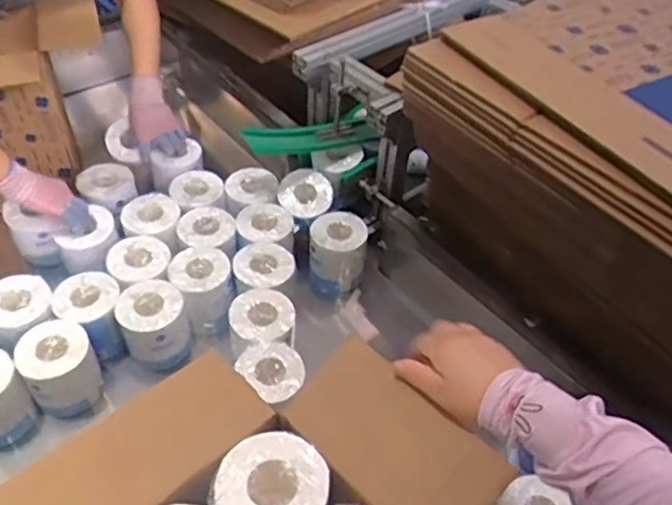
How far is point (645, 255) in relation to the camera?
711mm

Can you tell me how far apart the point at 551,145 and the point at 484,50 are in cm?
32.6

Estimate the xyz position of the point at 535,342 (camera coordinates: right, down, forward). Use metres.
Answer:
(0.311, 0.140, 0.971)

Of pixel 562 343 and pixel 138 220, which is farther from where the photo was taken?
pixel 138 220

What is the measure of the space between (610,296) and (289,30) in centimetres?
82.0

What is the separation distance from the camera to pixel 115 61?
180.8 centimetres

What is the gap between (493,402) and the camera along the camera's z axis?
1.713ft

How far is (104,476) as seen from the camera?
0.56 metres

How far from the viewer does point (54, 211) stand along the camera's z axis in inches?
40.12

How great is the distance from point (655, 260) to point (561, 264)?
0.539 ft

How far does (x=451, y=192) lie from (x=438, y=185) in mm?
43

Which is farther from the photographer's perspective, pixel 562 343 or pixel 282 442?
pixel 562 343

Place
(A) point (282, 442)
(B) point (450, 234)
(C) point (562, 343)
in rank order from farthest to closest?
(B) point (450, 234), (C) point (562, 343), (A) point (282, 442)

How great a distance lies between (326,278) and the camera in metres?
1.19

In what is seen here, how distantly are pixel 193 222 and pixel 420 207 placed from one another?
51.1cm

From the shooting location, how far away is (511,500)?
2.691 feet

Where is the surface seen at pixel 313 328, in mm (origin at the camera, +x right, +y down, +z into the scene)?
(-48, 161, 1324)

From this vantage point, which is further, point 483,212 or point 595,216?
point 483,212

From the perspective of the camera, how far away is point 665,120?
827 millimetres

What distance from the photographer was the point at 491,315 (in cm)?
102.5

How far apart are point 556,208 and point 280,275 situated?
47.8 centimetres

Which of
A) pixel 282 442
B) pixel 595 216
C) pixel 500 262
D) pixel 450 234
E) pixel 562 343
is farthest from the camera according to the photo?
pixel 450 234

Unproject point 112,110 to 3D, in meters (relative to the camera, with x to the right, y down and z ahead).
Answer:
(-0.681, -0.431, 1.893)
